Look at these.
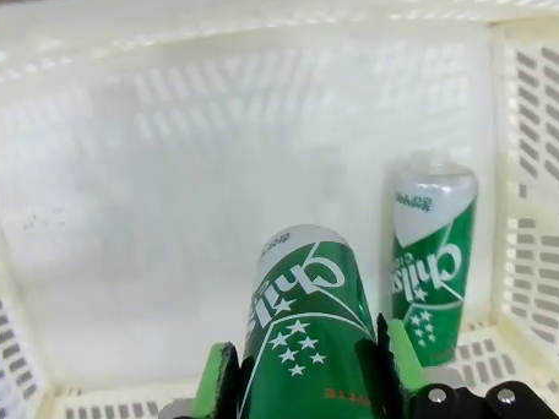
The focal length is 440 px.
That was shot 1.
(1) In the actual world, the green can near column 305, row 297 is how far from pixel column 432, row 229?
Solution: Around 14.0 cm
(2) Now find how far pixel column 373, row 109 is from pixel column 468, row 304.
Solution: Around 17.3 cm
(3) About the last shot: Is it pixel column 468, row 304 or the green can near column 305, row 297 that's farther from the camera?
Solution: Pixel column 468, row 304
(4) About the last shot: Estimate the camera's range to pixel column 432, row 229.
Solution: Around 25.4 cm
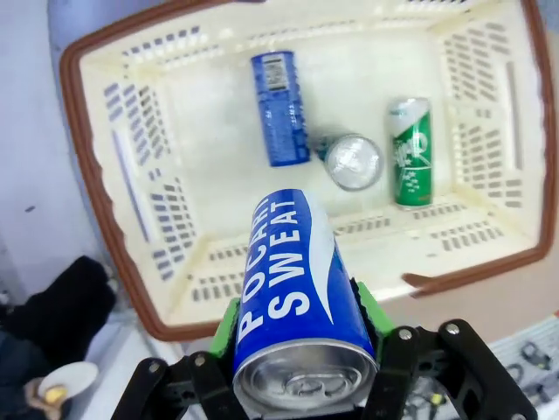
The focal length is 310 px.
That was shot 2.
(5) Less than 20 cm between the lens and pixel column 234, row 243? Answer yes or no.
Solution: No
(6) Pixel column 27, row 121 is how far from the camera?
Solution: Around 110.4 cm
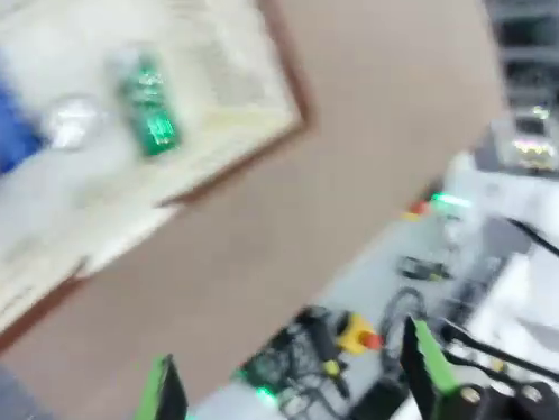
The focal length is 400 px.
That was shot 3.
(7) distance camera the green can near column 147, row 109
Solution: Around 43.0 cm
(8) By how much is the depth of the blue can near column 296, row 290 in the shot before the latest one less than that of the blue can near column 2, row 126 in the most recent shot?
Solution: 22.0 cm
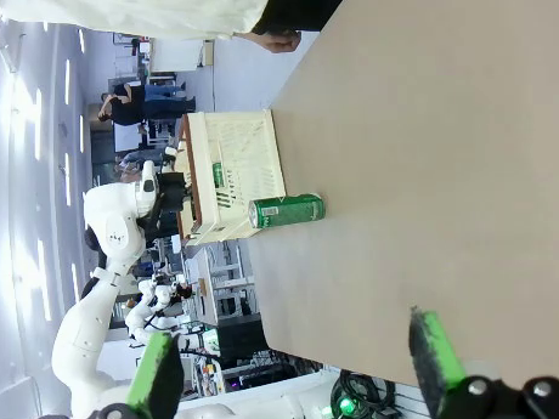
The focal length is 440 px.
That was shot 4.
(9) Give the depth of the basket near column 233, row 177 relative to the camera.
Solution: Around 84.3 cm
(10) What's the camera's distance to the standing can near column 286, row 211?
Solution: Around 71.0 cm
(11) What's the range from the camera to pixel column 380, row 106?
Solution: Around 53.8 cm
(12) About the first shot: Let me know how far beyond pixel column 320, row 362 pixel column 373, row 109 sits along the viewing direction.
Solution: Around 16.3 cm
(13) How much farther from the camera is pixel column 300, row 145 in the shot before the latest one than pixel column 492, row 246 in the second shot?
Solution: 36.2 cm
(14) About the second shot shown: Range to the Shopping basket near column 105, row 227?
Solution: Around 21.6 cm
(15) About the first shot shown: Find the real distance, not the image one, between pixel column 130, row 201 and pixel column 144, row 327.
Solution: Around 9.4 cm
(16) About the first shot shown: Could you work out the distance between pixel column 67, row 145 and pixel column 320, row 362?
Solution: Around 22.4 cm
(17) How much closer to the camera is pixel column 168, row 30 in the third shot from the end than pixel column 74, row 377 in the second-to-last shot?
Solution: 26.2 cm
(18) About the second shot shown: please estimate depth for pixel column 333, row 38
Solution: Around 34.2 cm
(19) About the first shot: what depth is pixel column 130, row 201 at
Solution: Around 27.6 cm
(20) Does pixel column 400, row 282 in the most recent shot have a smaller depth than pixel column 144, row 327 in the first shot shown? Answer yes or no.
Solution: No
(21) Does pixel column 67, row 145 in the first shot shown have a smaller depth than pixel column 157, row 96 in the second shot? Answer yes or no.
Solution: Yes
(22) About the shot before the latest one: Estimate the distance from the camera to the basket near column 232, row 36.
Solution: Around 37.0 cm
